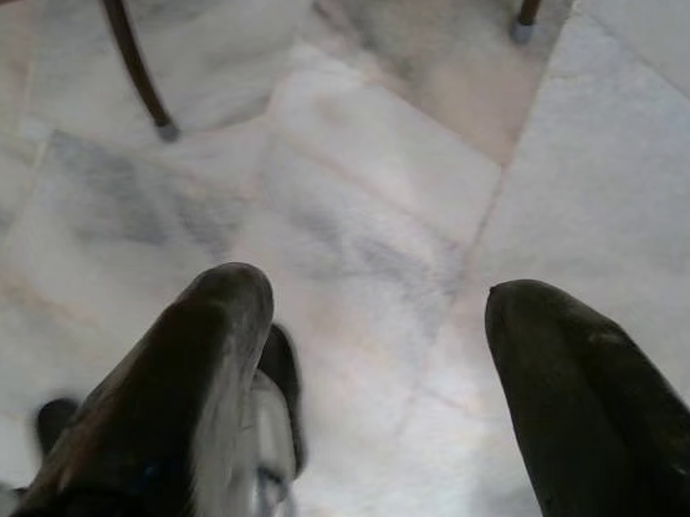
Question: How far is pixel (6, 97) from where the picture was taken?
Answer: 63.0cm

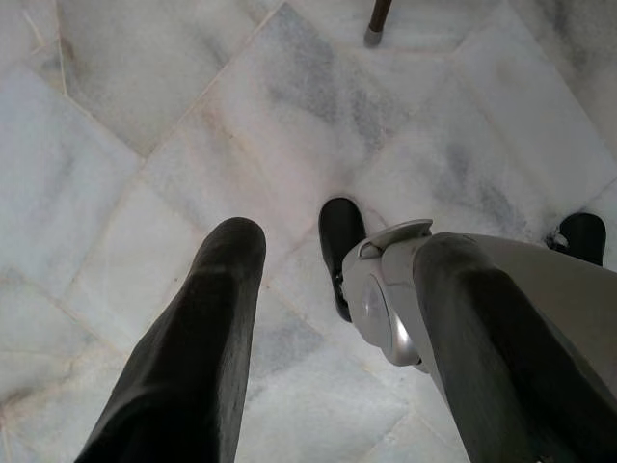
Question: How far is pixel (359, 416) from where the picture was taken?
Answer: 65.1cm

